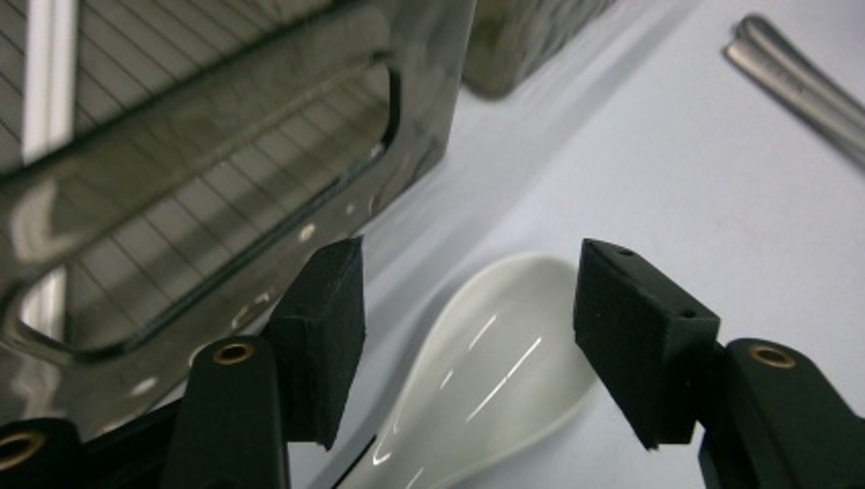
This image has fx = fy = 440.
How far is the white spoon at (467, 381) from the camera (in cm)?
11.9
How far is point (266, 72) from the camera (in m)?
0.074
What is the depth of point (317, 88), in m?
0.086
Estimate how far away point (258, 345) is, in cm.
6.5
